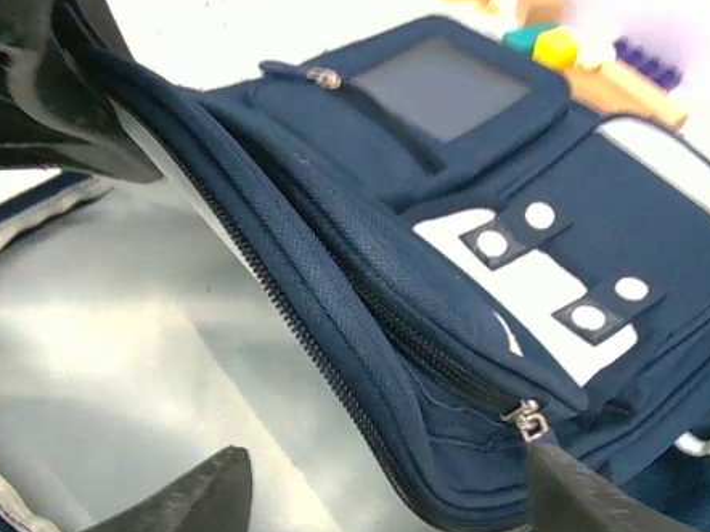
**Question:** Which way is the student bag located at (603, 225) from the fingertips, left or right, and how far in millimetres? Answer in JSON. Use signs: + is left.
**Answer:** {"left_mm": -106}

